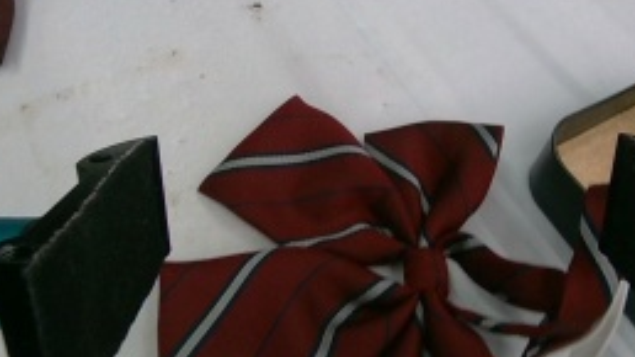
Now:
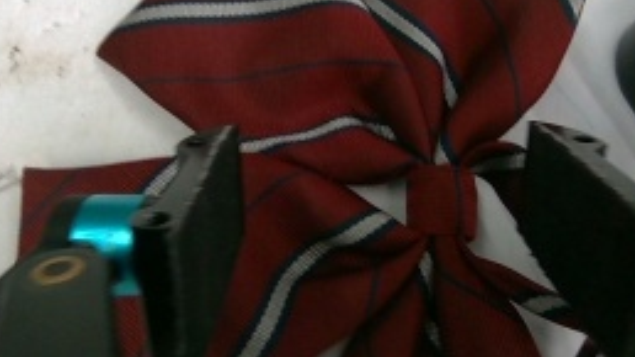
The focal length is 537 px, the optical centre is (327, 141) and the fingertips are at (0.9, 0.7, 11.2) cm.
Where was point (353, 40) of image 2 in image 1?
[363, 175]
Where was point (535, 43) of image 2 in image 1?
[473, 173]
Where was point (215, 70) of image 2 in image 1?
[277, 197]
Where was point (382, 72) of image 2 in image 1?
[383, 194]
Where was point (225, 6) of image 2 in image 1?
[281, 157]
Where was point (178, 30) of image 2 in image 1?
[252, 173]
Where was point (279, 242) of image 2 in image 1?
[324, 303]
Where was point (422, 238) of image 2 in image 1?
[415, 292]
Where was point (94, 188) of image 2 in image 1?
[203, 275]
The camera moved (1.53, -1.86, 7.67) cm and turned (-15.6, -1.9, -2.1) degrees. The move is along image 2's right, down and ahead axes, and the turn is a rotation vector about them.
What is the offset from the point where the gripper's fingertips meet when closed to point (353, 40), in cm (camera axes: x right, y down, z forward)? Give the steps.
In image 1: (363, 175)
Lens distortion: small
With the camera's turn undone = (363, 175) rotated by (15.6, 1.9, 2.1) degrees = (383, 29)
Parallax in x = 383 − 353 = 30 px
Pixels from centre = 383 − 327 = 56 px
Depth = (focal length × move right − pixels from centre × move ahead) / parallax = (537 × 1.53 − 56 × 7.67) / 30 = (821.61 − 429.52) / 30 = 392.09 / 30 = 13.1 cm
Right of the camera = (x − centre x) × depth / focal length = (353 − 327) × 13.1 / 537 = 0.6 cm
Down from the camera = (y − centre y) × depth / focal length = (40 − 141) × 13.1 / 537 = -2.5 cm
From the fingertips = (right, down, depth) − fingertips = (0.6, -2.5, 13.1) − (0.9, 0.7, 11.2) = (-0.3, -3.2, 1.9) cm
Between the fingers? no
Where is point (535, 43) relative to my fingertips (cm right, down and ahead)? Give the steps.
In image 1: (473, 173)
Lens distortion: small
With the camera's turn undone = (473, 173) rotated by (15.6, 1.9, 2.1) degrees = (497, 31)
Parallax in x = 497 − 535 = -38 px
Pixels from centre = 497 − 327 = 170 px
Depth = (focal length × move right − pixels from centre × move ahead) / parallax = (537 × 1.53 − 170 × 7.67) / (-38) = (821.61 − 1303.9) / (-38) = -482.29 / (-38) = 12.7 cm
Right of the camera = (x − centre x) × depth / focal length = (535 − 327) × 12.7 / 537 = 4.9 cm
Down from the camera = (y − centre y) × depth / focal length = (43 − 141) × 12.7 / 537 = -2.3 cm
From the fingertips = (right, down, depth) − fingertips = (4.9, -2.3, 12.7) − (0.9, 0.7, 11.2) = (4.0, -3.0, 1.5) cm
Between the fingers? no
